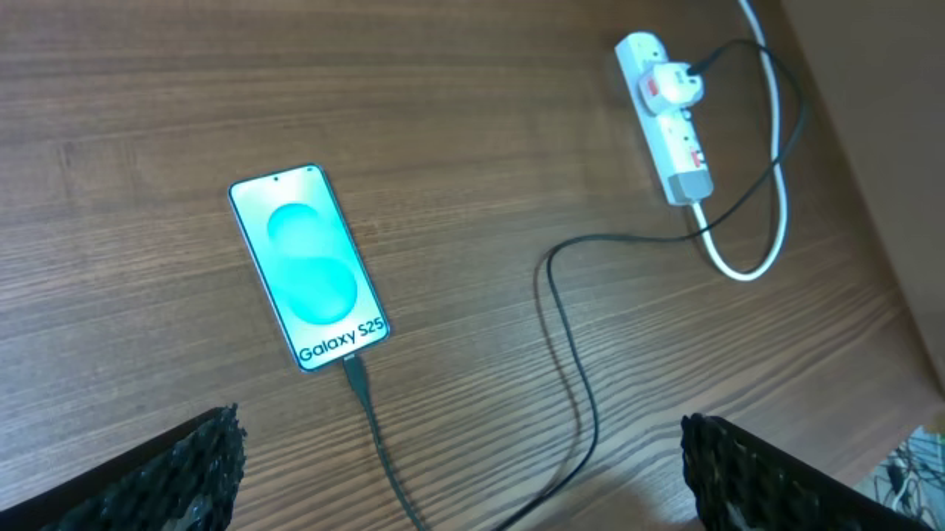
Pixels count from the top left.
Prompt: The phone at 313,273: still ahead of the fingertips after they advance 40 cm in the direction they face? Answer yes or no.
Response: no

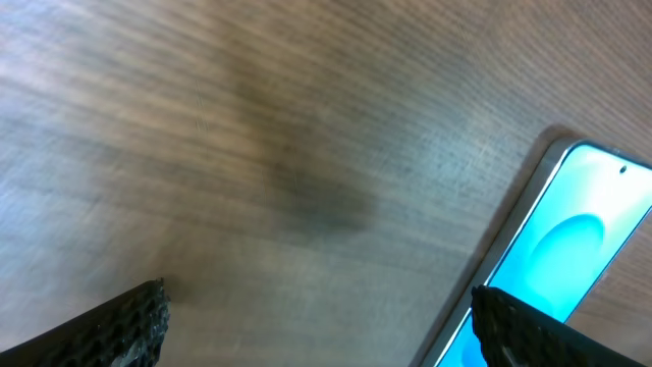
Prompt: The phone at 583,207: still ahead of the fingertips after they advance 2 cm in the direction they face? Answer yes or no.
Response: yes

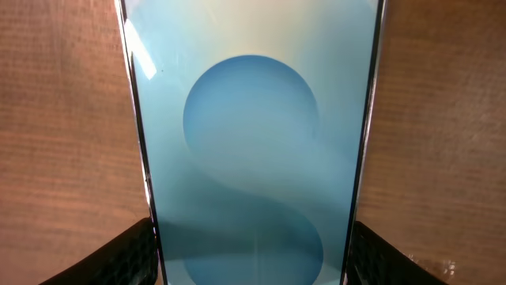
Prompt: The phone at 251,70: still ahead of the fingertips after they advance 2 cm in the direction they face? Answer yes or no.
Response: no

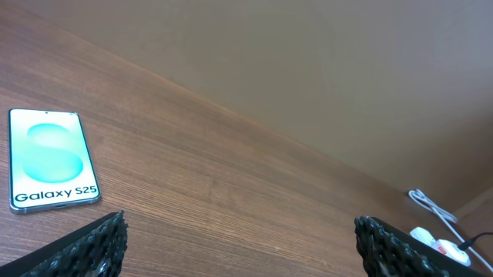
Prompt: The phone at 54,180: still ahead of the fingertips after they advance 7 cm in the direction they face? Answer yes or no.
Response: yes

